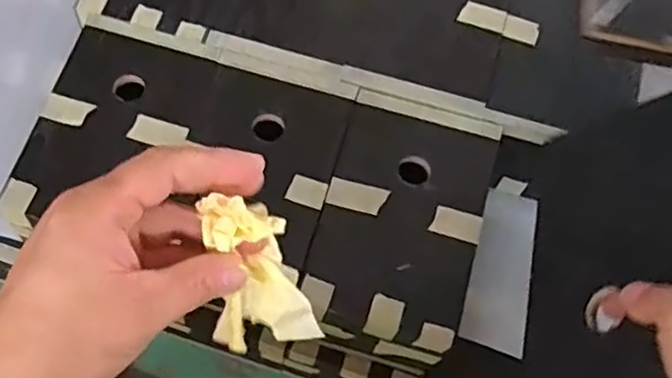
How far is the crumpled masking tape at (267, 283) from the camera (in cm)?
35.2
